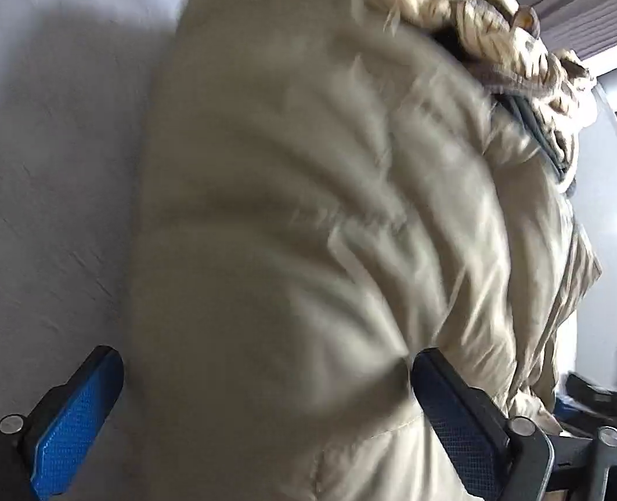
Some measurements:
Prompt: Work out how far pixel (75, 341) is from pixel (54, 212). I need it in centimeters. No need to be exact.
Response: ~7 centimeters

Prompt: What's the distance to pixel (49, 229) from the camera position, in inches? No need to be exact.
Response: ~6 inches

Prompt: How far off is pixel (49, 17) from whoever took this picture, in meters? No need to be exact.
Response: ~0.16 meters

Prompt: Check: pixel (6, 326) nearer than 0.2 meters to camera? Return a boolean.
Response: true

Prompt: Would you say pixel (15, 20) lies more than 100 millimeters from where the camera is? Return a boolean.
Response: true

